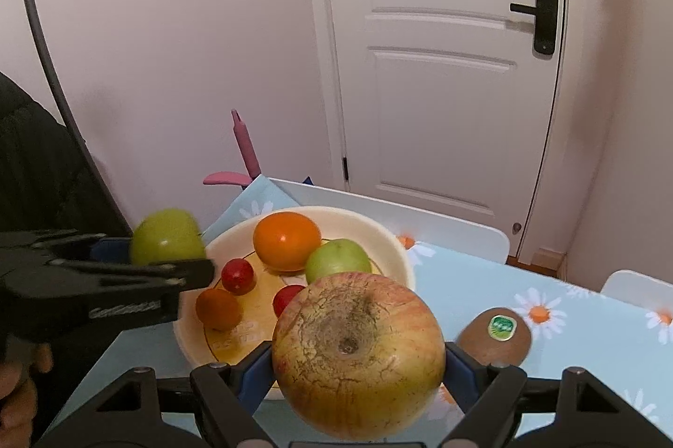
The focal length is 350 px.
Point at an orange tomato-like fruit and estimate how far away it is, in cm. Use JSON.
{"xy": [287, 241], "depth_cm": 28.9}
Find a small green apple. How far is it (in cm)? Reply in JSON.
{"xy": [337, 260], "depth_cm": 26.1}
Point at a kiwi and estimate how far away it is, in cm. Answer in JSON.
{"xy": [495, 337], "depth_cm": 22.2}
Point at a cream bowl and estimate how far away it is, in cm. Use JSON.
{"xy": [401, 257], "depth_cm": 28.5}
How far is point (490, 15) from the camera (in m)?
0.776
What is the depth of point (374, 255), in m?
0.315
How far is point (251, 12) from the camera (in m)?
0.758
